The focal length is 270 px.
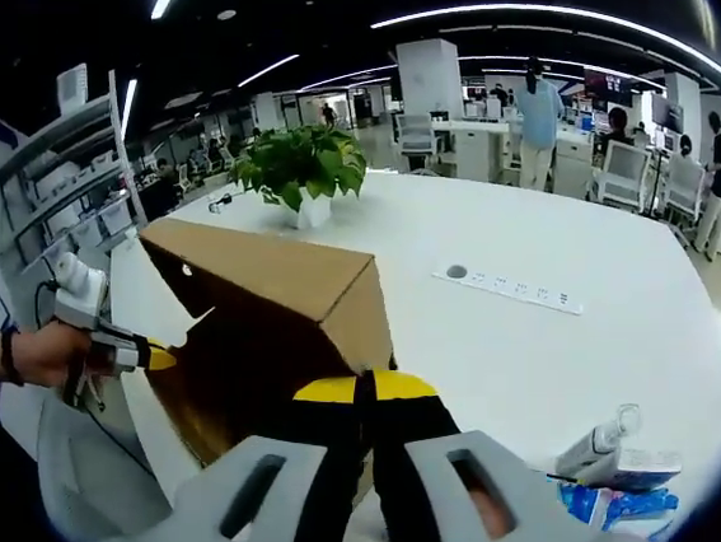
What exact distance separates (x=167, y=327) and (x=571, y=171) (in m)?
3.08

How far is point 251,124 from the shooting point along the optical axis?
527.6cm

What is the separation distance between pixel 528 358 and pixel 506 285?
161 mm

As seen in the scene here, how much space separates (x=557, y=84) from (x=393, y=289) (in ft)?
21.61

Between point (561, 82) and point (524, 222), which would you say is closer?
point (524, 222)

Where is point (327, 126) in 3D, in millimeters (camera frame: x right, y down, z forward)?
(-91, -386, 643)

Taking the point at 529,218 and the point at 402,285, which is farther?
the point at 529,218

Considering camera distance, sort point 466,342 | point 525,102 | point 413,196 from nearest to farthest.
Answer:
point 466,342, point 413,196, point 525,102

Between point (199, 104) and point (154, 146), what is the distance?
1381mm

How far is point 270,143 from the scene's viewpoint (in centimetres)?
57.1

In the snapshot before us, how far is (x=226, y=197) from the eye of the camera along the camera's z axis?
120.7cm

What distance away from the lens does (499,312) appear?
0.38 m

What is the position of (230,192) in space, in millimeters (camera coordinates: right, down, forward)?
(-763, -448, 1395)

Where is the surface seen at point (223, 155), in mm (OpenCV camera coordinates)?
(-3161, -2580, 5150)

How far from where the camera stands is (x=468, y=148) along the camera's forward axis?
2619 millimetres

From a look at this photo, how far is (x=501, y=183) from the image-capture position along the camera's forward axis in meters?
2.84

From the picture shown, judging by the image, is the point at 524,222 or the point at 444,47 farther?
the point at 444,47

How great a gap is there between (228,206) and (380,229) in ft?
2.79

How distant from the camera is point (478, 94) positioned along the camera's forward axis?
15.176 ft

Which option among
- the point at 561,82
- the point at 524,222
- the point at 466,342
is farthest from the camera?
the point at 561,82

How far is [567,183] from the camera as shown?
199.3 cm

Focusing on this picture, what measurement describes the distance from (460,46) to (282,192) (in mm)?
6281

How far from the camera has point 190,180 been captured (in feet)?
14.96
